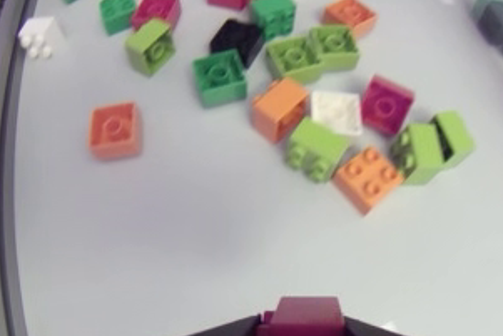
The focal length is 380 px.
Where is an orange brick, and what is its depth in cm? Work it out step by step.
Location: (370, 178)
Endpoints: (346, 197), (387, 160)
Span in the image = sqrt((387 - 346)^2 + (197 - 160)^2) = 55 px
True span: about 3.5 cm
Depth = focal length * true span / span in the image = 380 * 3.5 / 55 = 24.2 cm
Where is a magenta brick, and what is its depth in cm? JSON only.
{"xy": [388, 99], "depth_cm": 24.2}
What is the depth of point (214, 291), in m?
0.218
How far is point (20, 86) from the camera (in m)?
0.241
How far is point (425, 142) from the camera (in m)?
0.230
